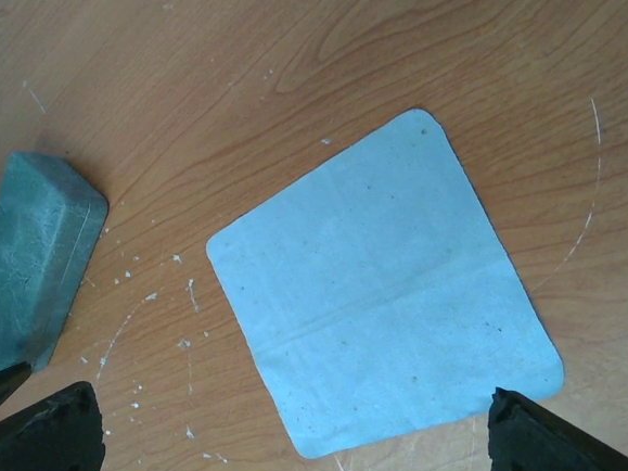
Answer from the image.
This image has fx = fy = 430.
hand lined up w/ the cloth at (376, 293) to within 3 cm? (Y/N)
N
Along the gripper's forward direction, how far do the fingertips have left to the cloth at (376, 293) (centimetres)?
About 10.3 cm
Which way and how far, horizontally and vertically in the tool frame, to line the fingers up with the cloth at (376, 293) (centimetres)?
Right: 3.8 cm and down: 3.6 cm
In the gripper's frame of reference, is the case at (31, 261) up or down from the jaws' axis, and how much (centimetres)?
Down: 5.4 cm
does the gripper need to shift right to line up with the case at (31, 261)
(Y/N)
N
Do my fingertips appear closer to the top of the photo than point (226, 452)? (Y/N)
Y
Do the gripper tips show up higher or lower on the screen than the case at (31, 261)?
Lower
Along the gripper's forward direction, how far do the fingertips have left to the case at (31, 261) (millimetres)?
About 167 mm
